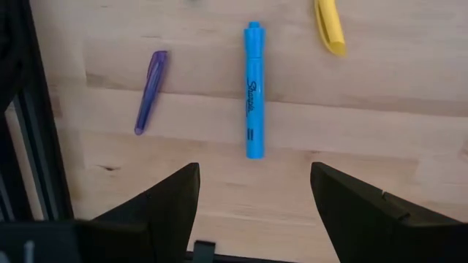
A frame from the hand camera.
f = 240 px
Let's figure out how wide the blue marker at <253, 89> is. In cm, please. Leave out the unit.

1.7

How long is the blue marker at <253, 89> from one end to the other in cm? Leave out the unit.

12.2

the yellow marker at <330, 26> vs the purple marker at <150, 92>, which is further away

purple marker

